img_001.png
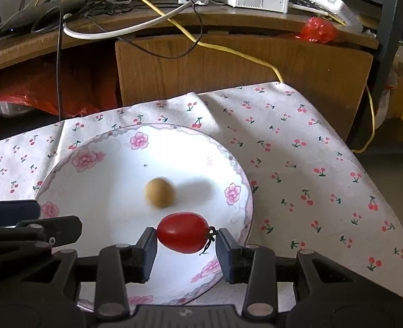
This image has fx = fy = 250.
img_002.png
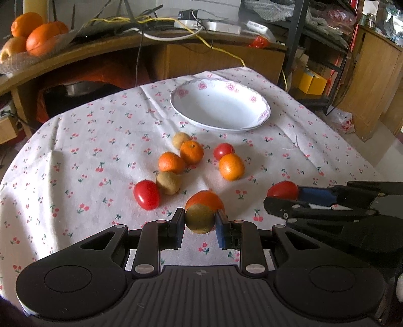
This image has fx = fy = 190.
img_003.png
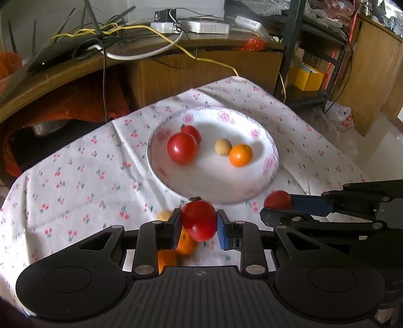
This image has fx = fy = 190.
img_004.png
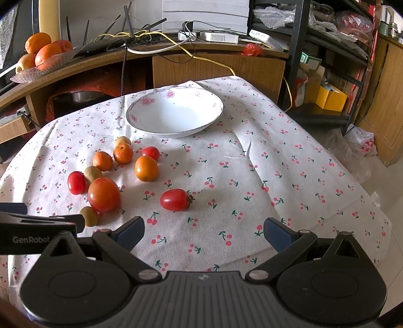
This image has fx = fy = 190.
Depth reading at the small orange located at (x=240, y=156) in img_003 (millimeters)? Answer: 243 millimetres
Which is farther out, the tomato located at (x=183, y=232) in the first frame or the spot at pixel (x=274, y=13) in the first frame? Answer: the spot at pixel (x=274, y=13) in the first frame
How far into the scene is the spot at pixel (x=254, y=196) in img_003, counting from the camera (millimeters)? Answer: 207 millimetres
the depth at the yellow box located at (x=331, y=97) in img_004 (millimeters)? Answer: 750 millimetres
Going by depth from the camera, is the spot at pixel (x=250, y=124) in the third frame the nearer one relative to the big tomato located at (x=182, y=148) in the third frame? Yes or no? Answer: no
